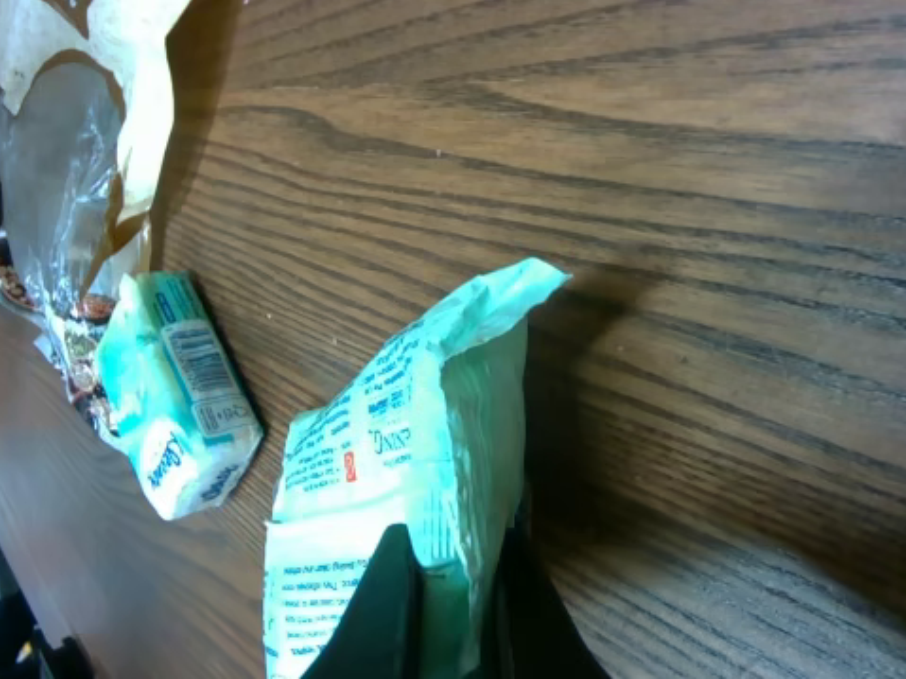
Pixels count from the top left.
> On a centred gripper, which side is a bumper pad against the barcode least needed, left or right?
Right.
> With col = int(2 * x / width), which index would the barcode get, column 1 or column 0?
Column 0.
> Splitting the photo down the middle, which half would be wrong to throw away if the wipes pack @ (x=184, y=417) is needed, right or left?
Left.
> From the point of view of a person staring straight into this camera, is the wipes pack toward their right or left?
Right.
